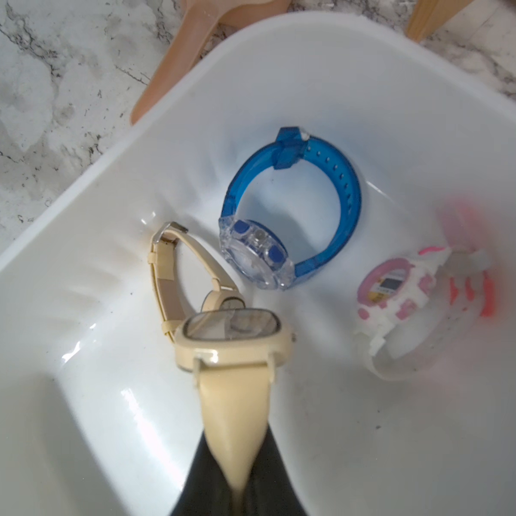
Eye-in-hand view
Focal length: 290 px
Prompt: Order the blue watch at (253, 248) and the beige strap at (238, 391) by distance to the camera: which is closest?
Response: beige strap

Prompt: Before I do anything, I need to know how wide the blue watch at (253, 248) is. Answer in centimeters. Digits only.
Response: 7.5

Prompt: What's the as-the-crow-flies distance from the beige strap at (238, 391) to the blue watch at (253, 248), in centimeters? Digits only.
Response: 6.6

